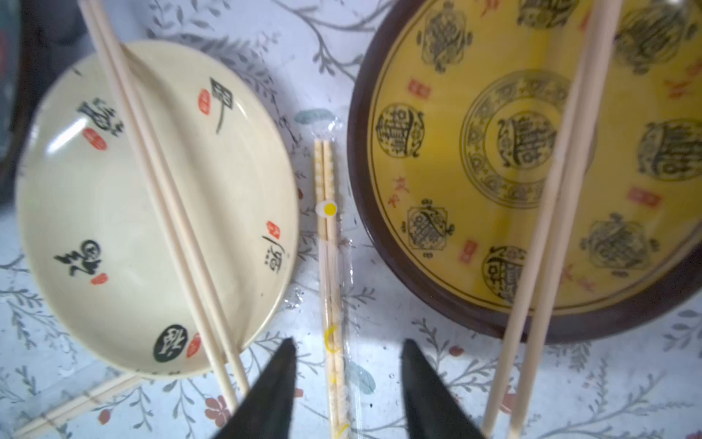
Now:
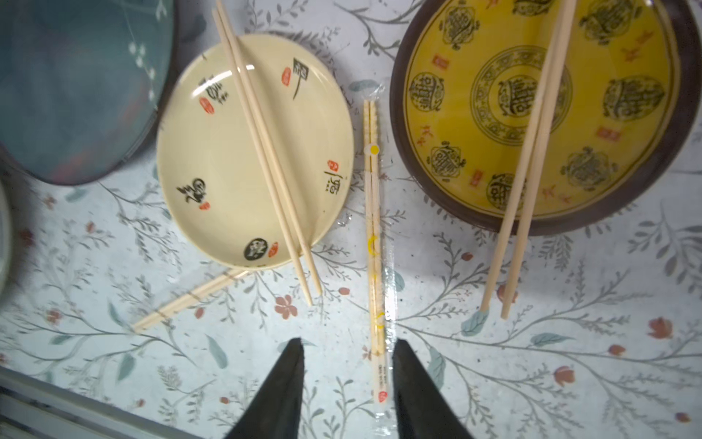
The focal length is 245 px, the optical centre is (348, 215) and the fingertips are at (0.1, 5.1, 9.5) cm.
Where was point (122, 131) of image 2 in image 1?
out of view
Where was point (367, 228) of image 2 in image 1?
[324, 314]
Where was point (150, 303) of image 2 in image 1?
[36, 403]
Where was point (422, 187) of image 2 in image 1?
[395, 264]
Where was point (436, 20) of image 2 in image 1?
[412, 29]
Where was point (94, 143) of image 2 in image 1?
out of view
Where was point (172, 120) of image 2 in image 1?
[40, 161]
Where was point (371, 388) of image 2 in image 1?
out of view
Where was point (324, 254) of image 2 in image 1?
[267, 343]
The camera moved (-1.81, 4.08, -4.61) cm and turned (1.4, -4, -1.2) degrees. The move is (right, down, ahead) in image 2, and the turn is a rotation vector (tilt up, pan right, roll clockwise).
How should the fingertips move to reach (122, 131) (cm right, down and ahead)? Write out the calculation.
Same point in image 1: out of view, so can't triangulate
Estimated depth ≈ 19.7 cm
Right of the camera ≈ -18.2 cm
Down from the camera ≈ -6.3 cm
From the fingertips = (right, down, depth) − fingertips = (-18.2, -6.3, 19.7) − (0.1, 5.1, 9.5) = (-18.3, -11.4, 10.2) cm
Would closing now pinch that exact spot? no
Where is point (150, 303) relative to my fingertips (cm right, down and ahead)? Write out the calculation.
Same point in image 1: (36, 403)
Lens distortion: small
Without the rotation = (36, 403) rotated by (-1.4, 4, 1.2) degrees = (69, 391)
Disparity in y = 391 − 303 = 88 px
Pixels from centre = 391 − 215 = 176 px
Depth = (focal length × move down − pixels from centre × move ahead) / disparity = (245 × 4.08 − 176 × (-4.61)) / 88 = (999.6 − (-811.36)) / 88 = 1810.96 / 88 = 20.6 cm
Right of the camera ≈ -16.7 cm
Down from the camera ≈ 6.9 cm
From the fingertips = (right, down, depth) − fingertips = (-16.7, 6.9, 20.6) − (0.1, 5.1, 9.5) = (-16.8, 1.8, 11.1) cm
Would closing now pinch that exact spot? no
